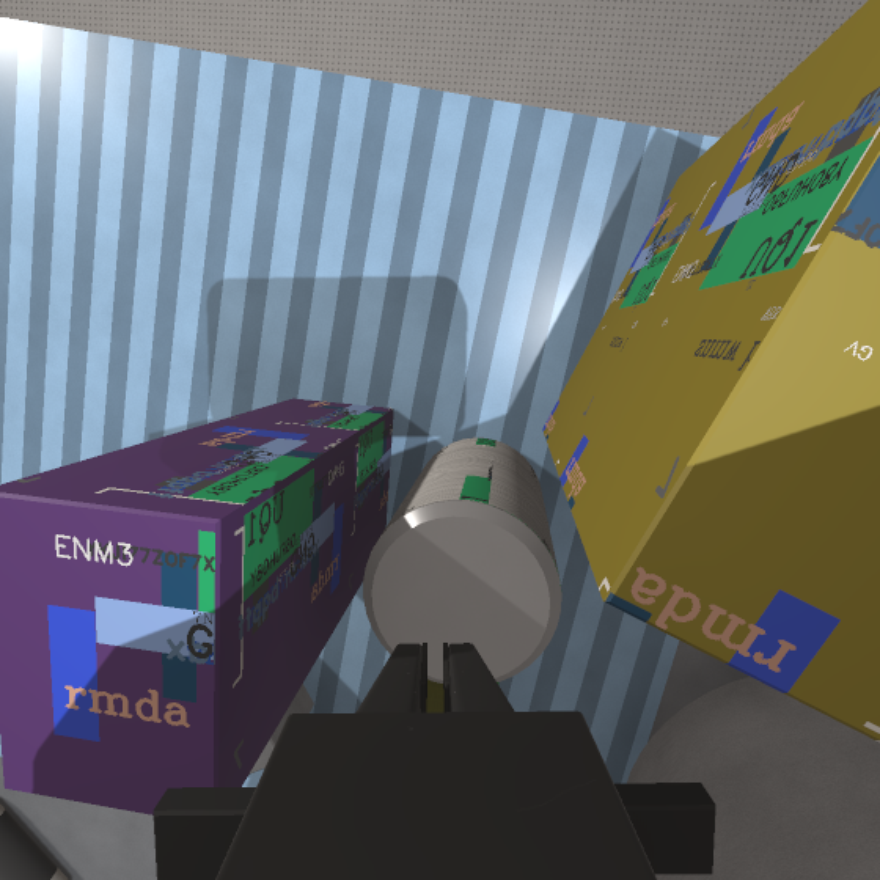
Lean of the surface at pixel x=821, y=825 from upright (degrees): 9
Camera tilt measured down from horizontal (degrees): 78
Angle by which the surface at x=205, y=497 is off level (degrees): 90
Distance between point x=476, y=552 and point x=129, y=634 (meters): 0.097
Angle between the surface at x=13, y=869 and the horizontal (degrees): 81
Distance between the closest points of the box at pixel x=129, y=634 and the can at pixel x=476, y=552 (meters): 0.016
